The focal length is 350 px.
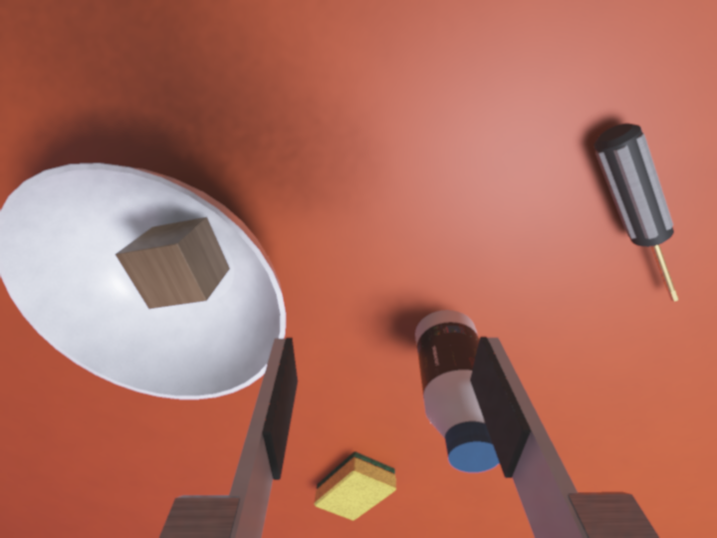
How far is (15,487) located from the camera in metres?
0.461

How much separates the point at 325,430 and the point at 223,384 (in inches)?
5.86

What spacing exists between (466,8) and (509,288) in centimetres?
18.1

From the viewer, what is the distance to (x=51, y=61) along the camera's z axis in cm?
20.3

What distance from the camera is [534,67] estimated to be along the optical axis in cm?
19.2

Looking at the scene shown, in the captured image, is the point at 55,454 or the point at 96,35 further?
the point at 55,454

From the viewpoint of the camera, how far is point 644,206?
204 millimetres

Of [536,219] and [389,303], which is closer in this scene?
[536,219]

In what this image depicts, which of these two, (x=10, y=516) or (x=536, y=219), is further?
(x=10, y=516)

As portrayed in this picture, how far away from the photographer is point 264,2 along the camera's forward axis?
18.3cm

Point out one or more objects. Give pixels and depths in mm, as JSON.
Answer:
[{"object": "bowl", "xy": [103, 305], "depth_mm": 263}, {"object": "block", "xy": [175, 263], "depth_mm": 211}, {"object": "screwdriver", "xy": [636, 191], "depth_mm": 200}, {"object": "bottle", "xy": [453, 390], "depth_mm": 214}, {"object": "sponge", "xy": [355, 486], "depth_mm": 372}]

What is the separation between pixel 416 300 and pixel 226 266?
0.480 feet

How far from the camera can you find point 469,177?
0.224 meters

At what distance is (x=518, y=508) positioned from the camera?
16.64 inches

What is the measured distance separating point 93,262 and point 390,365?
0.246 metres

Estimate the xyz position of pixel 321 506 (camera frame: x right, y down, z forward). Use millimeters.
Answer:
(-43, 270, 397)

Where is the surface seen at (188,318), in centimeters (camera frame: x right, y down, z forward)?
(-13.9, 4.0, 28.6)

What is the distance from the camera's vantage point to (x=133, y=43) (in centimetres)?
19.6
